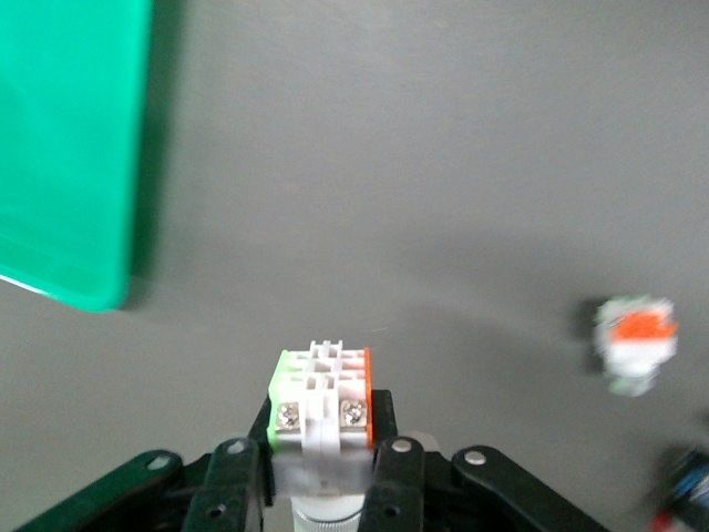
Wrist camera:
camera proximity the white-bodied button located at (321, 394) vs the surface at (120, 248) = white-bodied button located at (321, 394)
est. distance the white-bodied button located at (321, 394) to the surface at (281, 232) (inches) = 9.1
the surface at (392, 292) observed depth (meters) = 0.335
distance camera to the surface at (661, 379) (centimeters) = 31.0
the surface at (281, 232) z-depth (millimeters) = 340
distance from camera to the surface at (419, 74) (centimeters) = 28.4
